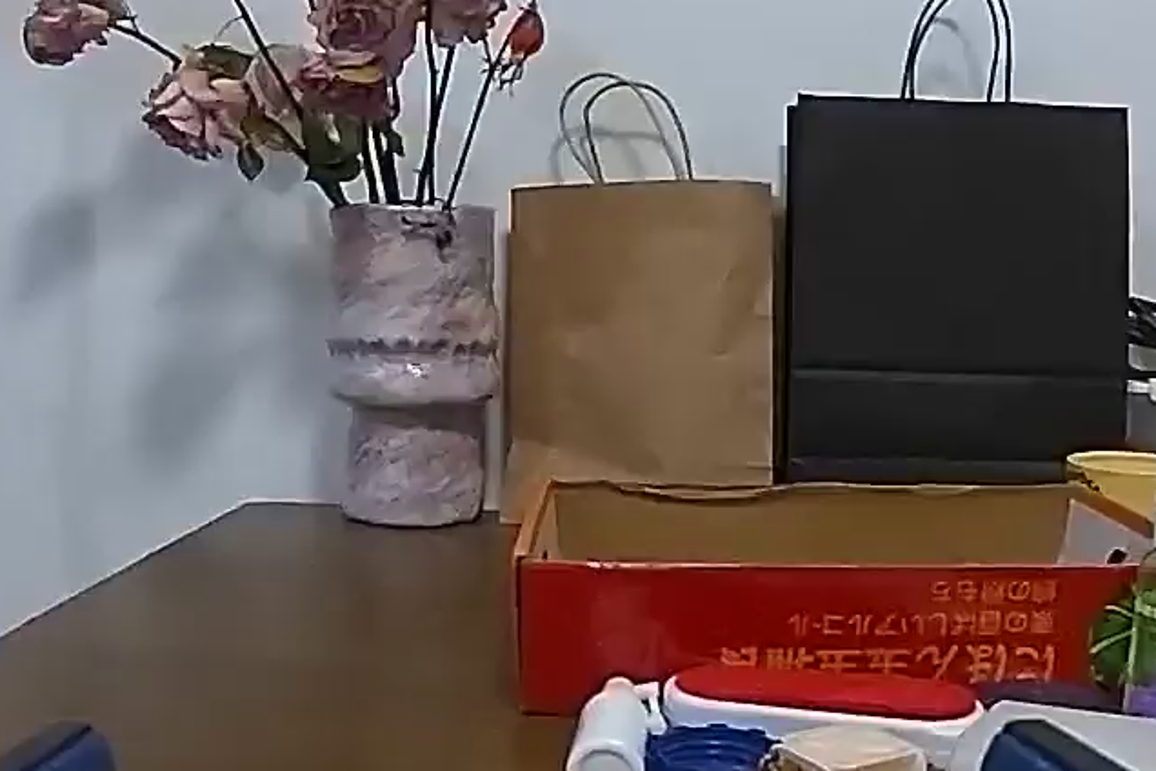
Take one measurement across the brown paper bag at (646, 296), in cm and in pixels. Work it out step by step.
Physical size ~ 20.8 cm
Edges: (506, 295), (773, 298)
Size in the image = sqrt((773 - 506)**2 + (298 - 295)**2) = 267 px
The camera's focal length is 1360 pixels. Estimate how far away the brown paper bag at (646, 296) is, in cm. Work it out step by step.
Distance from the camera = focal length * physical size / size in the image = 1360 * 20.8 / 267 = 105.9 cm
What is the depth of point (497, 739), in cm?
56.4
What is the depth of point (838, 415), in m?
0.969
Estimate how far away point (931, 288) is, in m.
0.954
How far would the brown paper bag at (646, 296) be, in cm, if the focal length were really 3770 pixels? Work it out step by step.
Distance from the camera = focal length * physical size / size in the image = 3770 * 20.8 / 267 = 293.7 cm
